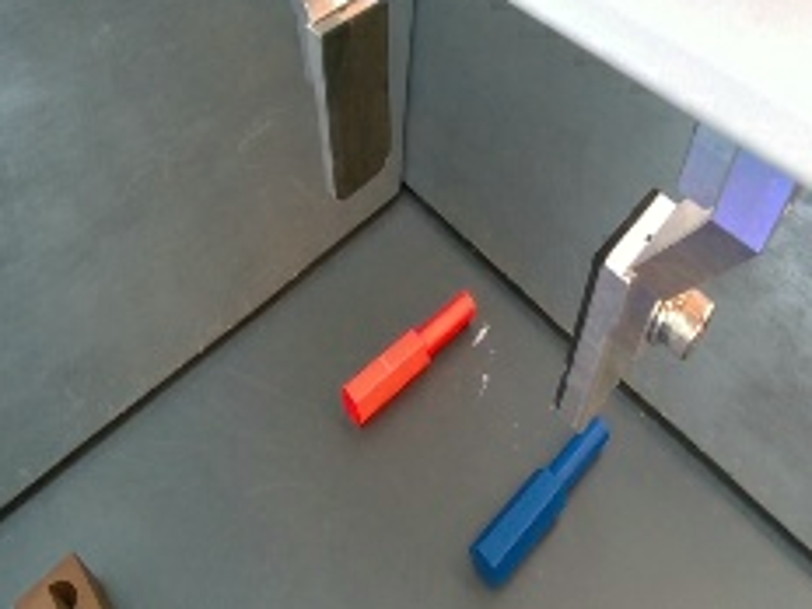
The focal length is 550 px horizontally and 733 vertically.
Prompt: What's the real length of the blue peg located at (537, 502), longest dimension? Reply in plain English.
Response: Approximately 4.0 inches.

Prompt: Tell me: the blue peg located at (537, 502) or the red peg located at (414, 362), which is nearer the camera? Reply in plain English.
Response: The blue peg, by the look of it.

